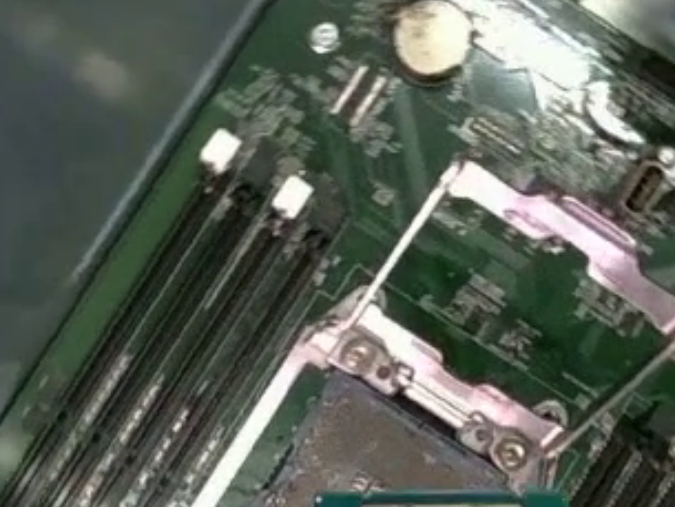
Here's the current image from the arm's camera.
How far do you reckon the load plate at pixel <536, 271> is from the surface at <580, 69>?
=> 0.054 metres.
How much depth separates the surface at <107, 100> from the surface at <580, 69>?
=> 0.052 metres.
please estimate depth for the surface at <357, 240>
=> 0.228 metres.
